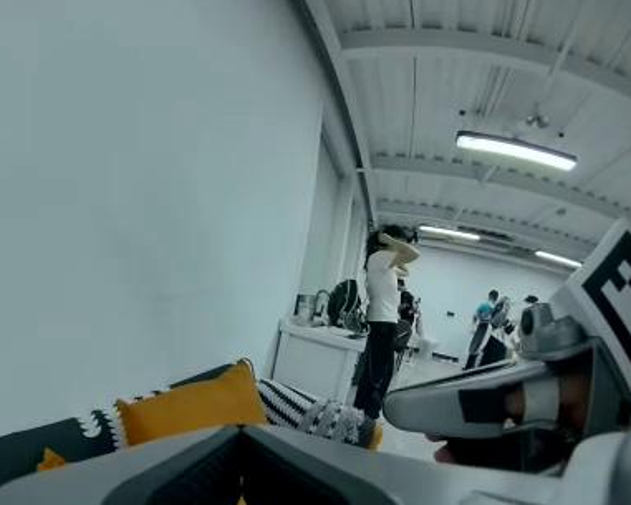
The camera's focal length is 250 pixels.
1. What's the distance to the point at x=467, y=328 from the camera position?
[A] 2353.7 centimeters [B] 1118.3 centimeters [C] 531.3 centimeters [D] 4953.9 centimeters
[C]
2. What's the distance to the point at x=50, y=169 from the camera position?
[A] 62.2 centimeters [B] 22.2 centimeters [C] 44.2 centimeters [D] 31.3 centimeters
[D]
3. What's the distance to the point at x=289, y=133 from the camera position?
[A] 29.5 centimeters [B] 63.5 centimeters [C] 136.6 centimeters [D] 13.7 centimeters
[C]
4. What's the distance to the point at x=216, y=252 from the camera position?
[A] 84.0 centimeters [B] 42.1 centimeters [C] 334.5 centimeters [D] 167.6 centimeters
[A]
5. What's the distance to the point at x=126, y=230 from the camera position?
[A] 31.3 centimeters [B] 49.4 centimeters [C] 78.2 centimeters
[B]
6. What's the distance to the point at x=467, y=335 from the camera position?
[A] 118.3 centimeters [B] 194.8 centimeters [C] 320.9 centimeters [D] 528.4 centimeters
[D]
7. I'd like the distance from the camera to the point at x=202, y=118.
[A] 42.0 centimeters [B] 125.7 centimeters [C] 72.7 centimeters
[C]
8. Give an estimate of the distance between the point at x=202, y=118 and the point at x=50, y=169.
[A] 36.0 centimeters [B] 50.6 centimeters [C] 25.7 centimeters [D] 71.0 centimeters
[B]
